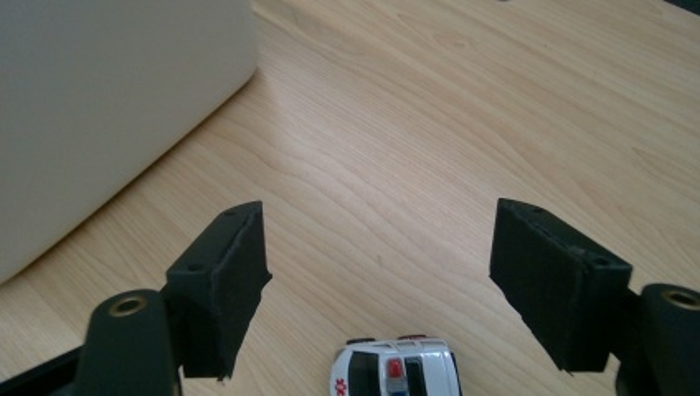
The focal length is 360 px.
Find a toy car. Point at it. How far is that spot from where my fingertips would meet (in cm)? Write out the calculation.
Where the fingertips would meet: at (377, 218), depth ≈ 11.2 cm
Toy car: at (405, 367), depth ≈ 15.9 cm
Ahead = object depth − fingertip depth = 15.9 − 11.2 = 4.7 cm
Right of the fingertips ≈ 1.6 cm
Down from the fingertips ≈ 6.9 cm
Total distance = √(ahead² + right² + down²) = √(4.7² + 1.6² + 6.9²) = 8.5 cm
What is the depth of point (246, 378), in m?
0.19
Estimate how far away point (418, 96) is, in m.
0.28
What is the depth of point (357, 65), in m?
0.29
